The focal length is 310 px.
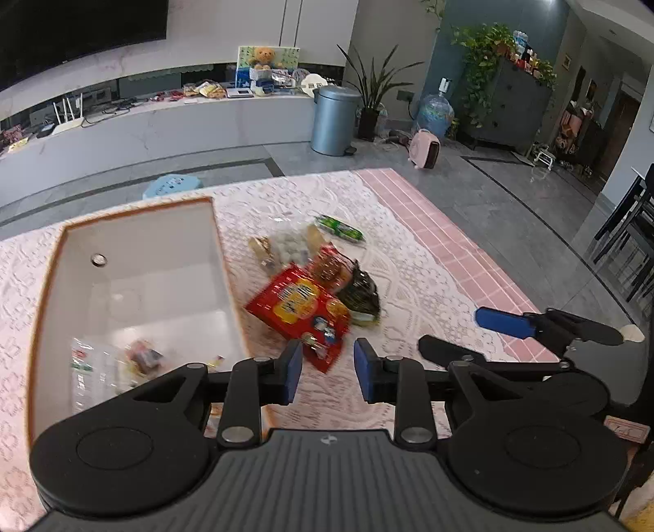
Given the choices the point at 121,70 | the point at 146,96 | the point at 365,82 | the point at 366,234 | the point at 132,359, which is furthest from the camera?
the point at 365,82

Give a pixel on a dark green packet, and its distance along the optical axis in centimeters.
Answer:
(362, 297), 41.5 centimeters

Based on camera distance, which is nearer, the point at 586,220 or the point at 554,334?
the point at 554,334

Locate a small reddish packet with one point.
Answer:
(143,356)

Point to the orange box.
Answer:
(135, 287)

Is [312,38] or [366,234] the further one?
[312,38]

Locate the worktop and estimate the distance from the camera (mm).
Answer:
(462, 262), 534 mm

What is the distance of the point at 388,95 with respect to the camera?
208.3 centimetres

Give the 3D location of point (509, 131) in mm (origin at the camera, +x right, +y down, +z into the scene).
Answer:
(1854, -1453, 2464)

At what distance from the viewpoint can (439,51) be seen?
1.864m

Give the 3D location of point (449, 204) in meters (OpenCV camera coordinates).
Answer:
(0.663, -0.377, 1.544)

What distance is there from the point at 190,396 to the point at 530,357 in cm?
50.3

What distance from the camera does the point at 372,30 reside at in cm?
160.2

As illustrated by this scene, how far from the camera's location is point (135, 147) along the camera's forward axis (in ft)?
4.327

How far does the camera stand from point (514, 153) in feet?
9.052

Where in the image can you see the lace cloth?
(409, 295)

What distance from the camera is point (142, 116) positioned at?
4.011ft

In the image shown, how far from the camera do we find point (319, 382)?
0.333m

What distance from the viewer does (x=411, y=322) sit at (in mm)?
417

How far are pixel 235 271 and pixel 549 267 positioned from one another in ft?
5.250

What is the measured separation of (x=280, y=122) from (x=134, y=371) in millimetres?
1687

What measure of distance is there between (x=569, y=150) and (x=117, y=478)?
5440mm

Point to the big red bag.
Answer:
(299, 305)
